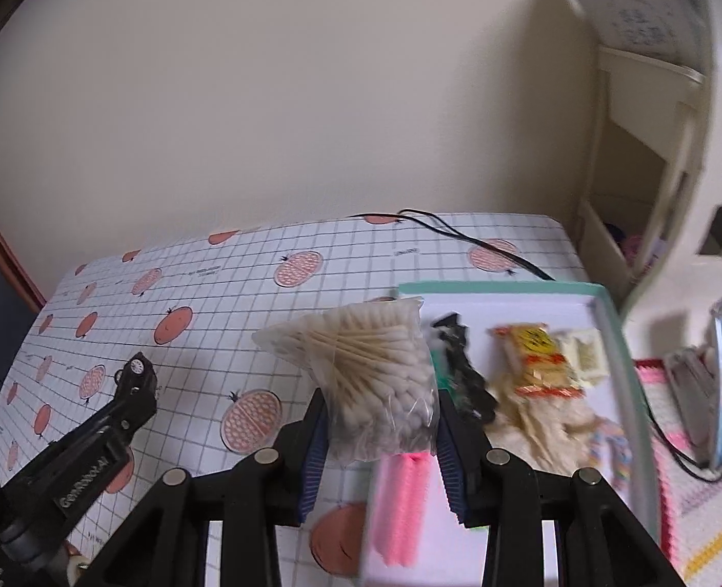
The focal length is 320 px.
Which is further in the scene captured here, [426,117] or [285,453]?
[426,117]

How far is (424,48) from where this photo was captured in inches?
13.31

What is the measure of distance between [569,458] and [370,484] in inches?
6.17

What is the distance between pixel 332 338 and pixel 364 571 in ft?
0.563

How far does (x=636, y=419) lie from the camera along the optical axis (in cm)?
17.8

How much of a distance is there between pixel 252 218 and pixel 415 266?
36.8cm

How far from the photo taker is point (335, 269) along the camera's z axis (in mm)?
408

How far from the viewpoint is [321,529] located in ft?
0.643

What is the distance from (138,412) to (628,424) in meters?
0.383

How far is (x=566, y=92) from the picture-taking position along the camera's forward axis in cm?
32.7

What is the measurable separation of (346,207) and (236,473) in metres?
0.523

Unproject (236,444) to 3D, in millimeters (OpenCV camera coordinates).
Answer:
(-121, 141, 260)

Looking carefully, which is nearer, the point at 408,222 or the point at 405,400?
the point at 405,400

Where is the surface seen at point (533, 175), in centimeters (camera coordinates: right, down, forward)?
(28.3, -20.1, 44.3)

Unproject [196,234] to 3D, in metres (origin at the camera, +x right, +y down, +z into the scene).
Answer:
(-0.367, -0.136, 0.627)

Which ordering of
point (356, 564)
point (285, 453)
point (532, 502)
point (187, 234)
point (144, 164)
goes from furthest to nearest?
point (187, 234)
point (144, 164)
point (356, 564)
point (285, 453)
point (532, 502)

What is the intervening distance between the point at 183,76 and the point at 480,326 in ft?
1.950

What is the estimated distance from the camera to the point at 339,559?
0.579 feet

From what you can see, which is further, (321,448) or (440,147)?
(440,147)

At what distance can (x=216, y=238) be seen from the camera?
1.749ft

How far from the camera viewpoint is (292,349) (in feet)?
0.447

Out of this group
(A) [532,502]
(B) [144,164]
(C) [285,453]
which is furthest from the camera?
(B) [144,164]

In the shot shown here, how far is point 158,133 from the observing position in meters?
0.461
